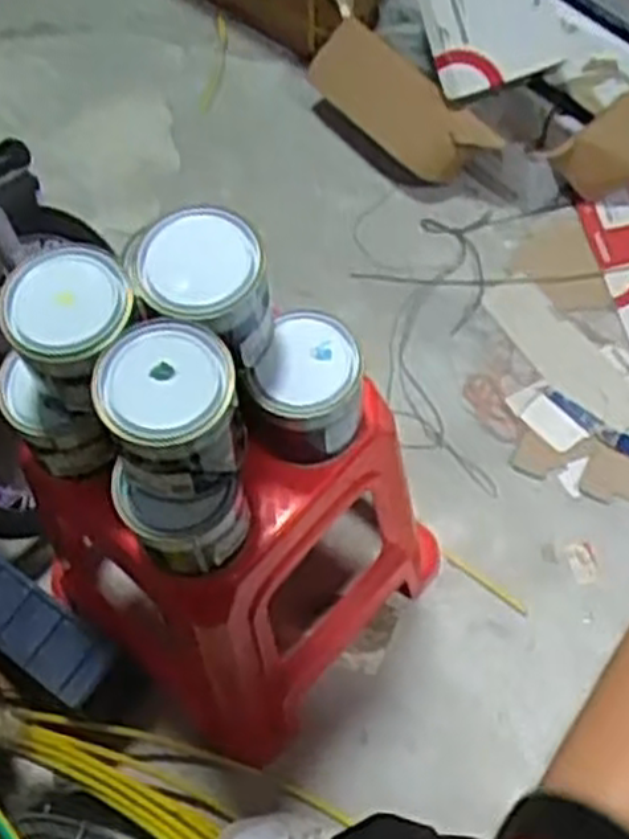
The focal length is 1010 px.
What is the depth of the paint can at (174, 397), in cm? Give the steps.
Opposite edges: (169, 319), (169, 496)
Actual size: about 13.9 cm
Apparent size = 496 - 319 = 177 px
Distance = focal length * actual size / apparent size = 1010 * 13.9 / 177 = 79.3 cm
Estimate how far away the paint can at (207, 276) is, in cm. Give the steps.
Opposite edges: (242, 218), (242, 366)
Actual size: about 12.2 cm
Apparent size = 366 - 218 = 148 px
Distance = focal length * actual size / apparent size = 1010 * 12.2 / 148 = 83.3 cm
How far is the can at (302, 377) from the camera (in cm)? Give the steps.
Opposite edges: (304, 310), (304, 463)
Actual size: about 13.8 cm
Apparent size = 463 - 310 = 153 px
Distance = focal length * actual size / apparent size = 1010 * 13.8 / 153 = 91.1 cm
